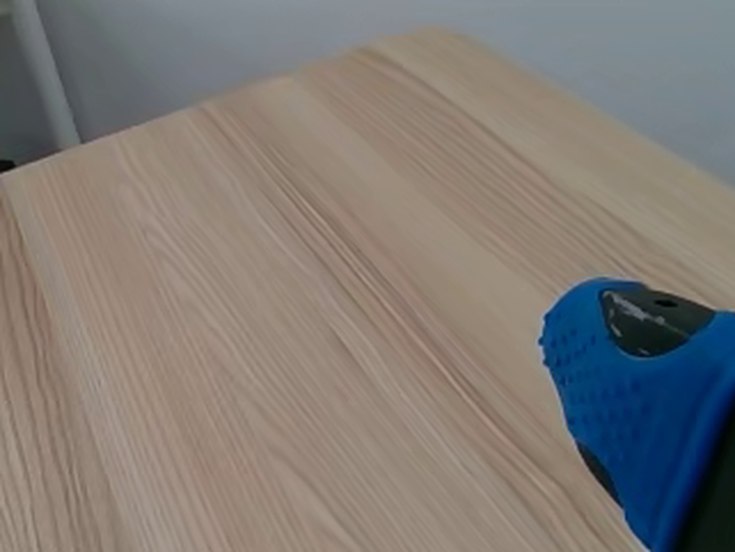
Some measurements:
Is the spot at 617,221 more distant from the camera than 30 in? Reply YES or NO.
NO.
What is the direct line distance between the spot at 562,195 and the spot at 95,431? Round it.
32 cm
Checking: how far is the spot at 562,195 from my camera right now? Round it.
Its depth is about 58 cm.
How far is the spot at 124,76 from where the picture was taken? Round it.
The depth is 121 cm.
